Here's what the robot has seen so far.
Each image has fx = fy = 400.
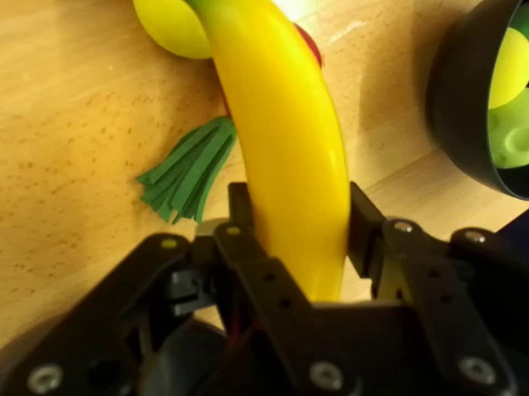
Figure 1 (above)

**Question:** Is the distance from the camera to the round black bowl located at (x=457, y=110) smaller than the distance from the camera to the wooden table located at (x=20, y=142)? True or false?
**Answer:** false

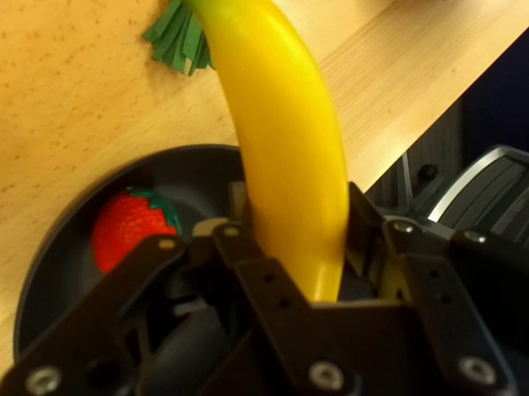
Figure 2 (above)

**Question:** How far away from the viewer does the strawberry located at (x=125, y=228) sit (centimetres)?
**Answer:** roughly 20.2 cm

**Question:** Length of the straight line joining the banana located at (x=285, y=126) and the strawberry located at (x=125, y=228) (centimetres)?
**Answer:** roughly 11.2 cm

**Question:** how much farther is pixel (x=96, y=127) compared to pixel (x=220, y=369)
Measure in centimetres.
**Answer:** roughly 14.2 cm

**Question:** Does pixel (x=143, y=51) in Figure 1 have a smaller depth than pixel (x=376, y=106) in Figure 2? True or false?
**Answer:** true

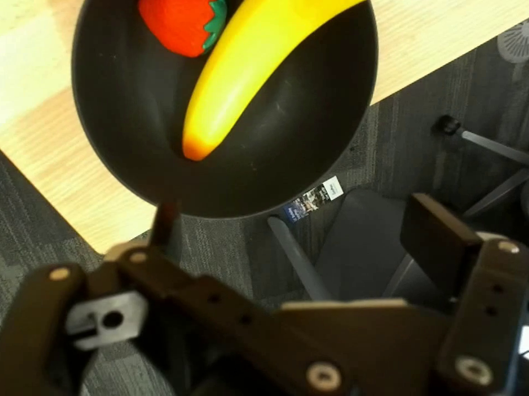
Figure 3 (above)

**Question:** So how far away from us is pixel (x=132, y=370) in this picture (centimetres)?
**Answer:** roughly 138.3 cm

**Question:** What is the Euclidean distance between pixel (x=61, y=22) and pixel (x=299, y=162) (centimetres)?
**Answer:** roughly 17.8 cm

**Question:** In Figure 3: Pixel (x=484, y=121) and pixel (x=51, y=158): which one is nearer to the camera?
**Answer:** pixel (x=51, y=158)

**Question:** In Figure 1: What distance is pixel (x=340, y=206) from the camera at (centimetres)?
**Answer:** roughly 14.2 cm

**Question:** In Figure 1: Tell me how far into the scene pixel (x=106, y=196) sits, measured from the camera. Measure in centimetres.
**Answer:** roughly 21.8 cm

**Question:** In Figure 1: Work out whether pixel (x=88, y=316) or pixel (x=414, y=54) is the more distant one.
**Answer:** pixel (x=414, y=54)

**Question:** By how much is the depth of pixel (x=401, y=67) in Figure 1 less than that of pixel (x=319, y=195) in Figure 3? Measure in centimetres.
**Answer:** 96.6 cm

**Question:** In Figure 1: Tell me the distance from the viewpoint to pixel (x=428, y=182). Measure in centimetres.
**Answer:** roughly 34.7 cm

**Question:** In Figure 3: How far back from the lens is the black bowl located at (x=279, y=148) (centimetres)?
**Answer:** roughly 29.5 cm

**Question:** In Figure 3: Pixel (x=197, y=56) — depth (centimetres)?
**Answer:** roughly 27.3 cm

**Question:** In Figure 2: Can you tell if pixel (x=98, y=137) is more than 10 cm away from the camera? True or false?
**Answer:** true

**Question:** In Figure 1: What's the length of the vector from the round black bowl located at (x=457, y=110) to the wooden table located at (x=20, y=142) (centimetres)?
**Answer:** roughly 27.7 cm

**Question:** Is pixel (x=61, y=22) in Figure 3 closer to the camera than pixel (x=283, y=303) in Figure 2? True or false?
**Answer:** false

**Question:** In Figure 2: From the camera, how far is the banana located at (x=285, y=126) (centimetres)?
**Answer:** roughly 13.2 cm

